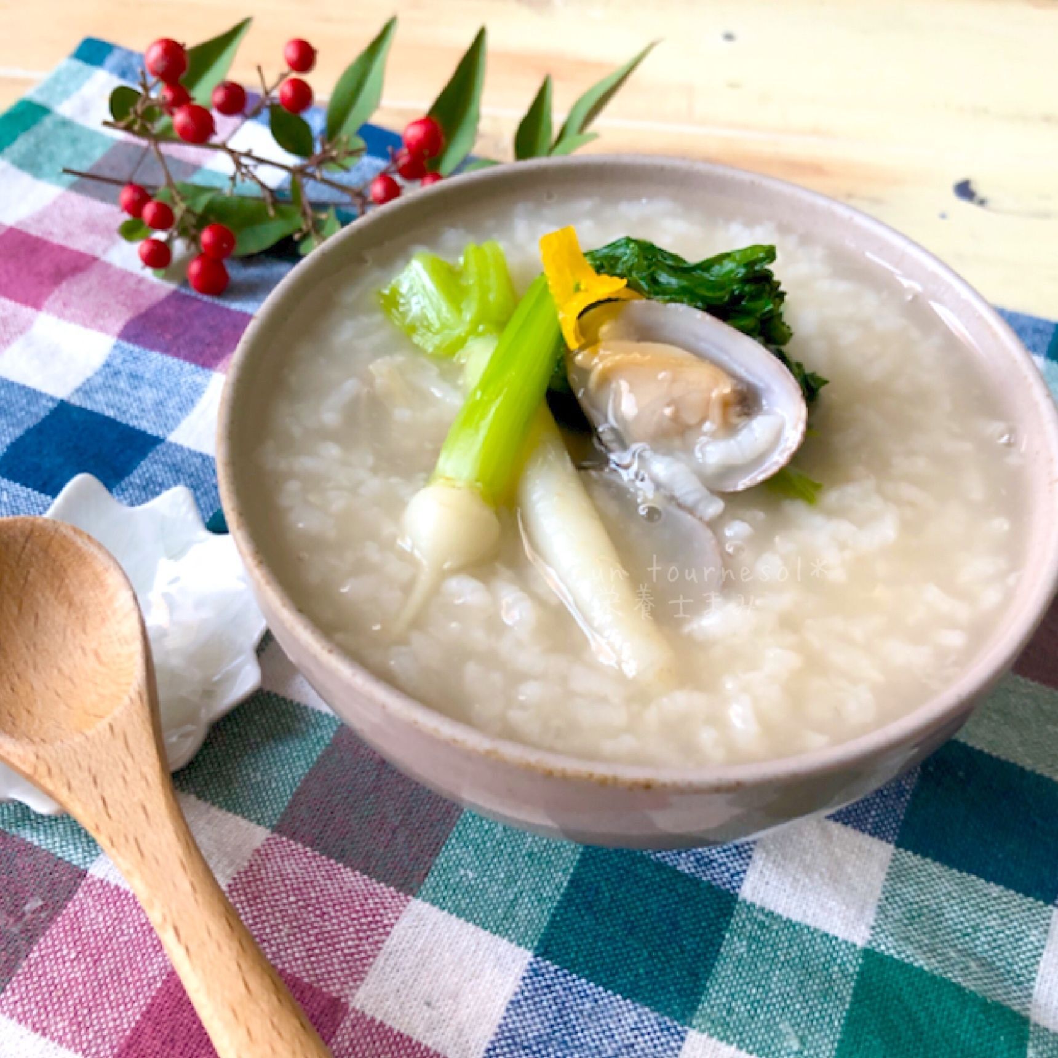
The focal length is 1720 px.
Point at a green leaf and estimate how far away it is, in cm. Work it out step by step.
Location: (461, 106)
Edge pixels: (445, 176), (483, 26)
Size in the image = sqrt((483 - 445)^2 + (176 - 26)^2) = 155 px
True size ≈ 3.5 cm
Depth = focal length * true size / size in the image = 1720 * 3.5 / 155 = 38.8 cm
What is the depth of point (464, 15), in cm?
45.7
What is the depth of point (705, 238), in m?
0.309
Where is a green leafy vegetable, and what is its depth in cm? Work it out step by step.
Location: (712, 290)
Edge pixels: (608, 243), (824, 379)
Size in the image = sqrt((824 - 608)^2 + (379 - 243)^2) = 255 px
True size ≈ 4.2 cm
Depth = focal length * true size / size in the image = 1720 * 4.2 / 255 = 28.3 cm
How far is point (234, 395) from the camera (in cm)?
27.1
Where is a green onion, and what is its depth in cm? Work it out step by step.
Location: (483, 451)
Edge pixels: (400, 632), (546, 283)
Size in the image = sqrt((546 - 400)^2 + (632 - 283)^2) = 378 px
True size ≈ 6.0 cm
Depth = focal length * true size / size in the image = 1720 * 6.0 / 378 = 27.3 cm
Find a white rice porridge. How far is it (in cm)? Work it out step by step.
Location: (787, 561)
Edge pixels: (274, 508), (1020, 540)
Size in the image = sqrt((1020 - 274)^2 + (540 - 508)^2) = 747 px
True size ≈ 11.6 cm
Depth = focal length * true size / size in the image = 1720 * 11.6 / 747 = 26.7 cm
